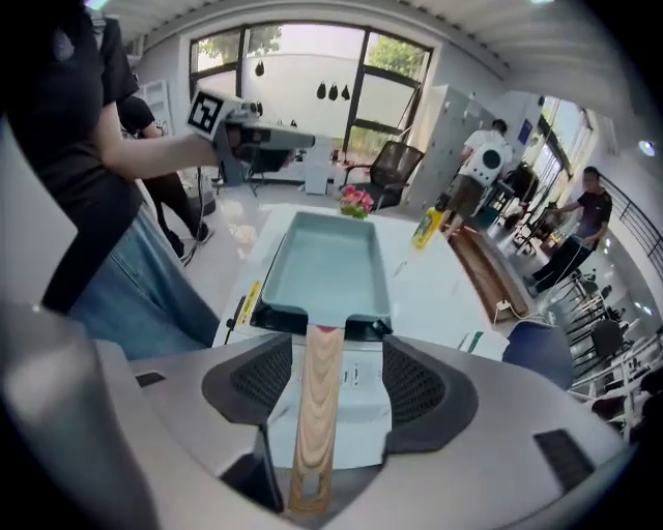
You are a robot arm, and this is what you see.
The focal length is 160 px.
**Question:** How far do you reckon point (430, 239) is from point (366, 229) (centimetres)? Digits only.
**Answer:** 39.6

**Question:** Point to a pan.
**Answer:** (325, 263)

